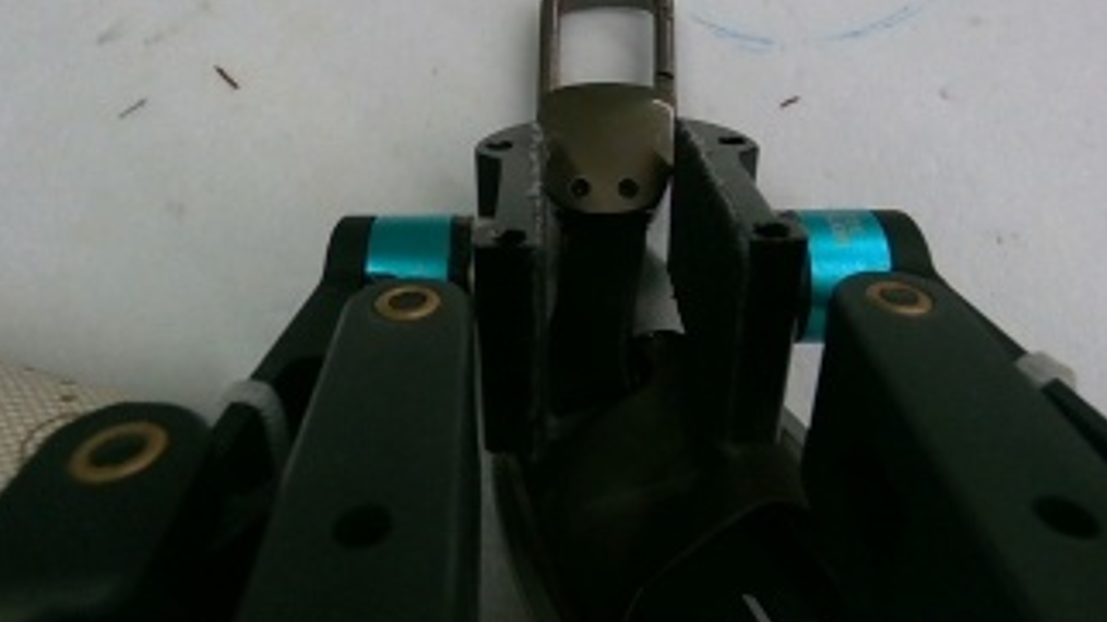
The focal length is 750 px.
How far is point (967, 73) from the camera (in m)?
0.123
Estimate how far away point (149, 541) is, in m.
0.049
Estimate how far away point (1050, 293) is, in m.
0.111
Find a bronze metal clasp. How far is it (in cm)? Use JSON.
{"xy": [606, 77], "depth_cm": 12.0}
